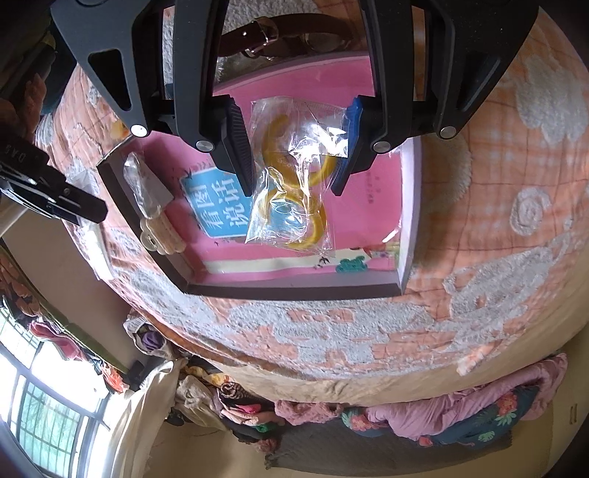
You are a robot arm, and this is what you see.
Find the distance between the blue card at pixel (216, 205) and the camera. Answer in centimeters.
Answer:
22.3
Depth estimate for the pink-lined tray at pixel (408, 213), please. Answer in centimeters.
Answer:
17.3
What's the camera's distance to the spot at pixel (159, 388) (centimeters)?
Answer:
118.4
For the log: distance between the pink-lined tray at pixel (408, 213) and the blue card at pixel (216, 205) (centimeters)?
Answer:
18.4
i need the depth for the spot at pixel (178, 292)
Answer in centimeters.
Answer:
38.6
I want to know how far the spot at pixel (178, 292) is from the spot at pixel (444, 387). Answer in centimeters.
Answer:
109.8
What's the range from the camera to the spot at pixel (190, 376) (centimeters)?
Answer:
130.7
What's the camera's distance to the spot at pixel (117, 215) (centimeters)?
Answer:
26.4
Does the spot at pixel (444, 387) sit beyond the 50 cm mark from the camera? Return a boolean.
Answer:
true
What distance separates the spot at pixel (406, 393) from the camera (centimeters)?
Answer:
75.0
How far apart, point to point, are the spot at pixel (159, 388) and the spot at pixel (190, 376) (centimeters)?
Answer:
27.8
